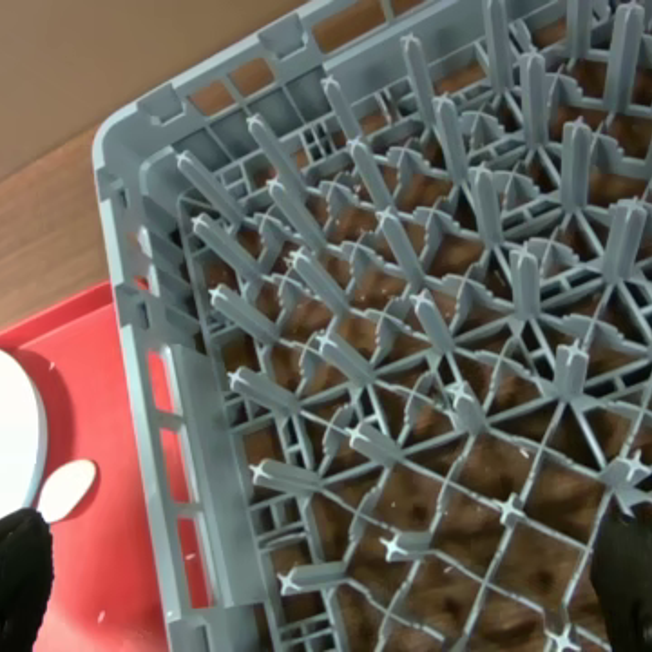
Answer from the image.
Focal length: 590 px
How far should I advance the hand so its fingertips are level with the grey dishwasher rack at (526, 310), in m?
0.239 metres

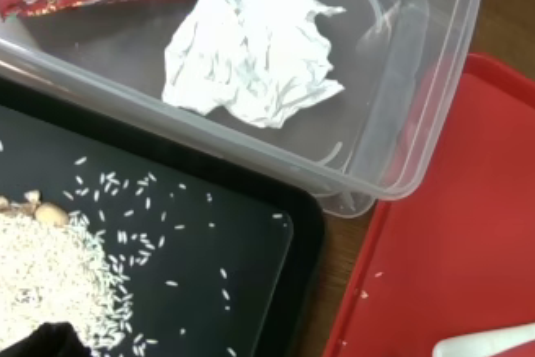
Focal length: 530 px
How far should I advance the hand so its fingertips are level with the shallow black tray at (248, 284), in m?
0.202 metres

